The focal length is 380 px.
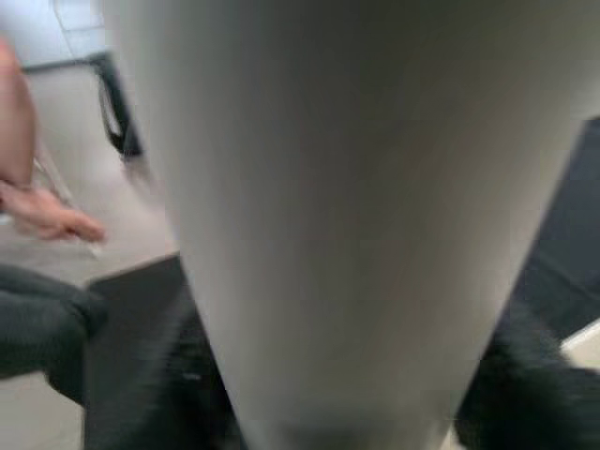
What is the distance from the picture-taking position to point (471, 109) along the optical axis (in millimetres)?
37

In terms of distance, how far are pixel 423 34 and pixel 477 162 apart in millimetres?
15

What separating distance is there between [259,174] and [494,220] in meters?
0.028

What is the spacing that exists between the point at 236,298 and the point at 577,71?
0.047 m

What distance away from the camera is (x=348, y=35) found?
0.032 metres

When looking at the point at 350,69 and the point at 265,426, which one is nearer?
the point at 350,69

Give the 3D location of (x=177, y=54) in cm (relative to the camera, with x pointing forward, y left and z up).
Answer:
(3.5, 1.2, 1.6)

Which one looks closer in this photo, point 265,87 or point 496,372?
point 265,87

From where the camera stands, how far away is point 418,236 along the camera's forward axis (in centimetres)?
4.4

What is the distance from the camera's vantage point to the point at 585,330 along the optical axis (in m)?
0.244

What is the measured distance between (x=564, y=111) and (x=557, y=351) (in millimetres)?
42

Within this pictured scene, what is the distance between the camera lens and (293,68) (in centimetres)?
3.4

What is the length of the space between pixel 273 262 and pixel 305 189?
1.1 cm

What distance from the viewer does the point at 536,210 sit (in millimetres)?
48

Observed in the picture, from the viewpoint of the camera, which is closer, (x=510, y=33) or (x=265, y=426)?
(x=510, y=33)

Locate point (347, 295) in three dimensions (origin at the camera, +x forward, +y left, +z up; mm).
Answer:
(49, -6, -10)

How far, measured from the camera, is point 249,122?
0.121 ft

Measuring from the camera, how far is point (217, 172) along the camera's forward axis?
41 mm

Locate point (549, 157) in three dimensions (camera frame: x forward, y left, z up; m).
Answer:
(0.043, -0.028, 0.007)

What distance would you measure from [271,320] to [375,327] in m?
0.015

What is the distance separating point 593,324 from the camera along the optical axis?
0.248 m
